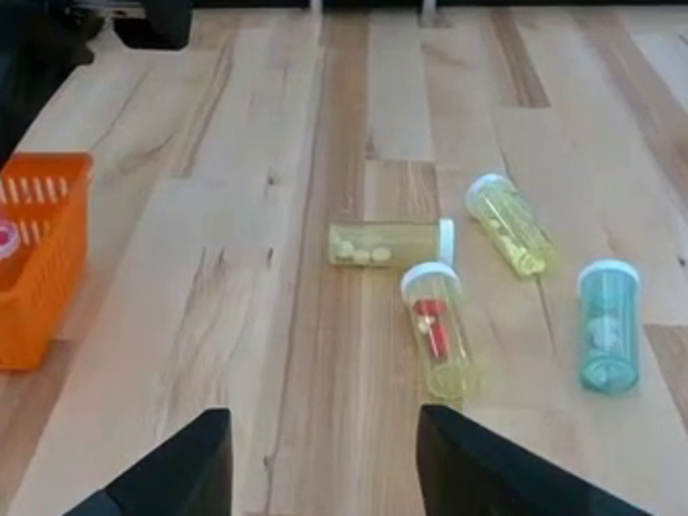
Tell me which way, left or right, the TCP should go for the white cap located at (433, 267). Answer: right
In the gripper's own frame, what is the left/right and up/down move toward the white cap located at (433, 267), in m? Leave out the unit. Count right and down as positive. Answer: (0.064, 0.025)
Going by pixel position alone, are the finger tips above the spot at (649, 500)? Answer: yes
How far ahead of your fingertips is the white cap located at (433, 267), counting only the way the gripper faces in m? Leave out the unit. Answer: 0.201
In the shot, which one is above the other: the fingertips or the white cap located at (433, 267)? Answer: the white cap located at (433, 267)
